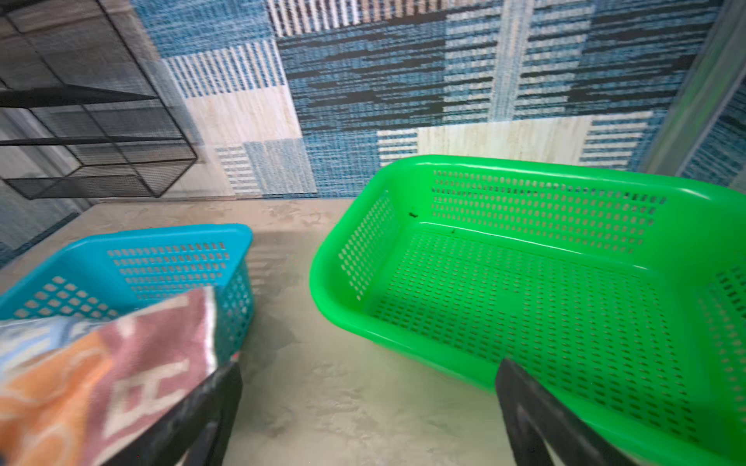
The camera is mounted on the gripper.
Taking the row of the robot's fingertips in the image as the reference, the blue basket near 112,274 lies above it.
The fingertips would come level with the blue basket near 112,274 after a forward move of 23.3 cm.
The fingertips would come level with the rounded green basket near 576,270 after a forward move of 19.7 cm.
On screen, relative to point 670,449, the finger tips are higher.
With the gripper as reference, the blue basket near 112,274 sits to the left.
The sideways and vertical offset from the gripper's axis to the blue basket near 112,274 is 34.2 cm to the left and 12.2 cm down.
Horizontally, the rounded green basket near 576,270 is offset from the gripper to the right.
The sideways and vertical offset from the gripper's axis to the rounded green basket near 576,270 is 25.3 cm to the right and 9.6 cm down.
